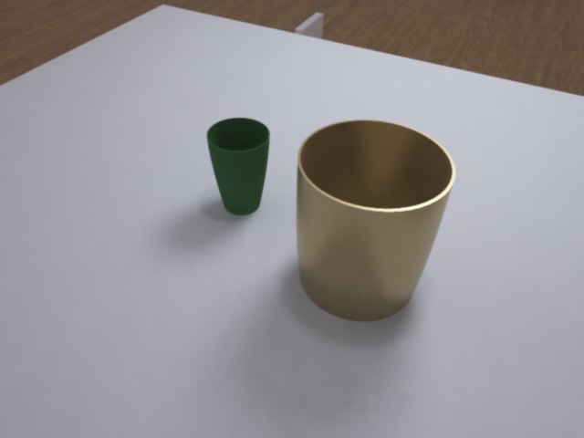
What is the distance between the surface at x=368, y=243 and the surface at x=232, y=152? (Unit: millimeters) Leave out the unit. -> 171
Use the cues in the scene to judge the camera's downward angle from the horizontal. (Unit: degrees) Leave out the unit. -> 42
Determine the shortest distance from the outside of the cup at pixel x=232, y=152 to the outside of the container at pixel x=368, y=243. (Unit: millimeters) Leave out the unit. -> 63
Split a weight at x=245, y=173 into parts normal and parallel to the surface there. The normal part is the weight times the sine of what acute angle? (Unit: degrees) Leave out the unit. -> 6
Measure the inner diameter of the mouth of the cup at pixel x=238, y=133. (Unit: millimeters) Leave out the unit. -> 59
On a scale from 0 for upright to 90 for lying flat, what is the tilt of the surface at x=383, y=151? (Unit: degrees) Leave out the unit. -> 1
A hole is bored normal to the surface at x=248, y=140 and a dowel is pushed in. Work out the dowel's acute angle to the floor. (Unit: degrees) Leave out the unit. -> 5
